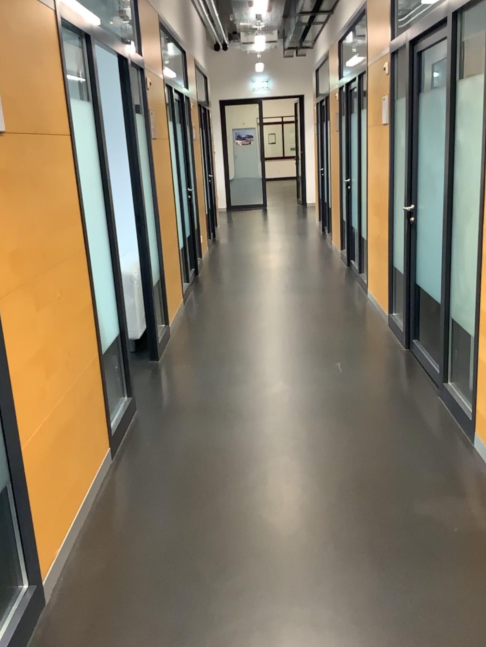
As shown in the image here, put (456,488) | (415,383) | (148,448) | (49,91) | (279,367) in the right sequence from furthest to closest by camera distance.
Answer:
(279,367)
(415,383)
(148,448)
(456,488)
(49,91)

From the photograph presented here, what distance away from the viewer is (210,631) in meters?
2.11

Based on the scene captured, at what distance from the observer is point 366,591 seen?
2.25m

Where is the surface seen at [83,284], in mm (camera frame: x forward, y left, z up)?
(3025, 731, 181)

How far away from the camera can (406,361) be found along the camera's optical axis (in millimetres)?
4451

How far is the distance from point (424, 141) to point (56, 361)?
2.66 metres

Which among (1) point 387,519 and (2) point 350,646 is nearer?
(2) point 350,646

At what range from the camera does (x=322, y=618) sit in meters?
2.14

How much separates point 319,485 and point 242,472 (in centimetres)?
39

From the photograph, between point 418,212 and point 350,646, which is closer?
point 350,646

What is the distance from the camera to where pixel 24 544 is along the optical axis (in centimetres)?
215

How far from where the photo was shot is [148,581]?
2.38 m

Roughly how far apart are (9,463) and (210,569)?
854 millimetres

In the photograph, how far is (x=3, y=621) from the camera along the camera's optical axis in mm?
2017

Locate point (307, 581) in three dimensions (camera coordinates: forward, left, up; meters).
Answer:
(2.32, -0.23, -0.91)

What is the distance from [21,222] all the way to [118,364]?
171cm

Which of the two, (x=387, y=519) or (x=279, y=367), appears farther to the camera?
(x=279, y=367)

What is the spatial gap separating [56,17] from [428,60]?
7.35 ft

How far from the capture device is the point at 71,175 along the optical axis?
2.85 meters

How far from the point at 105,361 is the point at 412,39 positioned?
110 inches

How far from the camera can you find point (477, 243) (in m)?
2.88

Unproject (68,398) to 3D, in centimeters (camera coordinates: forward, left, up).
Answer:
(268, 71, -31)

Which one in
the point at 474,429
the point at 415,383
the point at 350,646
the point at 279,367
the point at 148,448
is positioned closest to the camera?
the point at 350,646
